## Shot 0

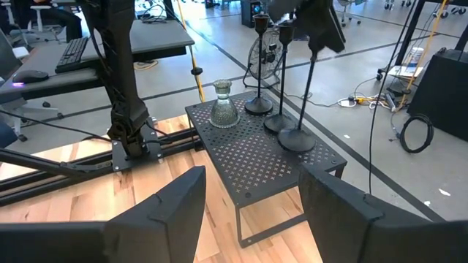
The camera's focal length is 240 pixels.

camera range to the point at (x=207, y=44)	4.10 m.
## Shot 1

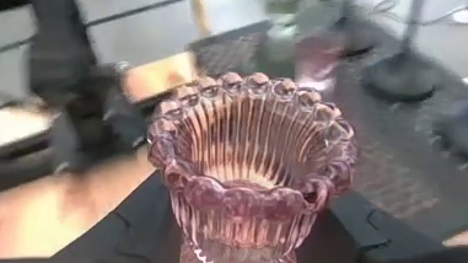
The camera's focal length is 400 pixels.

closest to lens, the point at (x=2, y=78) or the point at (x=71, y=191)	The point at (x=71, y=191).
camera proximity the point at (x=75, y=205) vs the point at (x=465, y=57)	The point at (x=75, y=205).
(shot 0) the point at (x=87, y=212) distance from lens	0.52 m.
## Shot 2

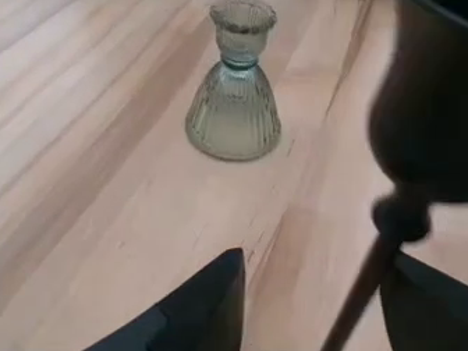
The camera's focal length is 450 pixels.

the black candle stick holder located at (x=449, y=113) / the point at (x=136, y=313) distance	0.21 m.
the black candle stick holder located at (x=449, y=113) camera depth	0.06 m.
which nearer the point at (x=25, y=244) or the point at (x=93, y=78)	The point at (x=25, y=244).
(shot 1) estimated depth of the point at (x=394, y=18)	2.28 m.
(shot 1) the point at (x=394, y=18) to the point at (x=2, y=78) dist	2.23 m.
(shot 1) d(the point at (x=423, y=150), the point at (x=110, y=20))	2.49 m.
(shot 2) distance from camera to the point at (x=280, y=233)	0.27 m.
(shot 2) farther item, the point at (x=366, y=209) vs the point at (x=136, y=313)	The point at (x=366, y=209).
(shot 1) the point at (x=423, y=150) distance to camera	0.35 m.
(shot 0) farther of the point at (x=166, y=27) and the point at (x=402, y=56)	The point at (x=402, y=56).
